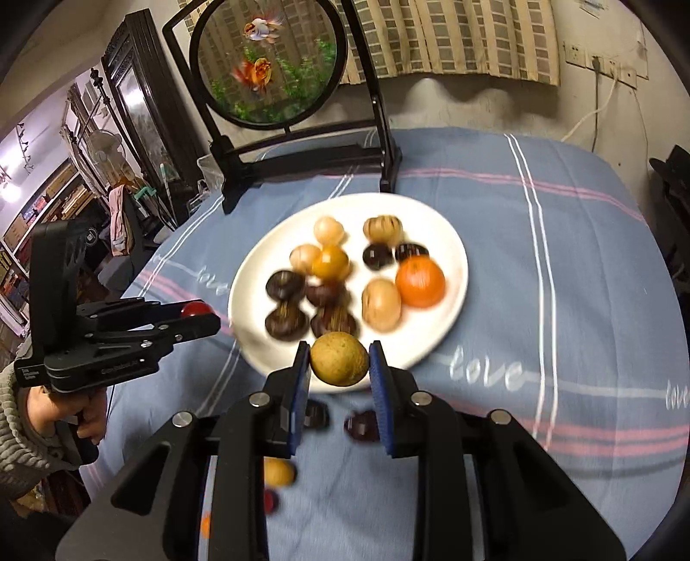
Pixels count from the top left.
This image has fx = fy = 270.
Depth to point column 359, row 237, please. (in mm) 329 millimeters
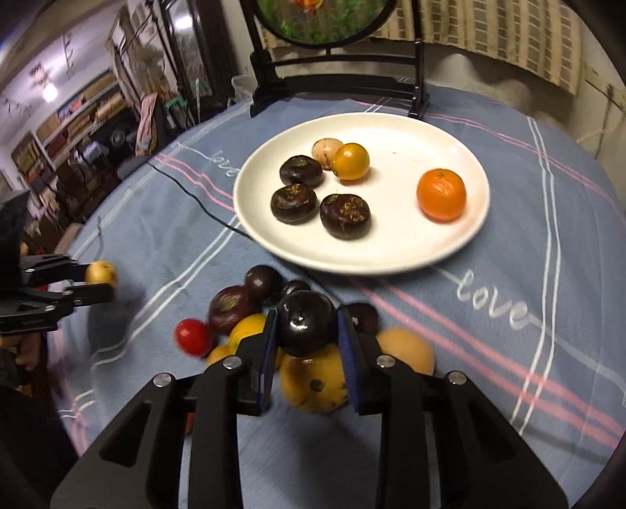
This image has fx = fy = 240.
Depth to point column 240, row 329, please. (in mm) 141 millimeters
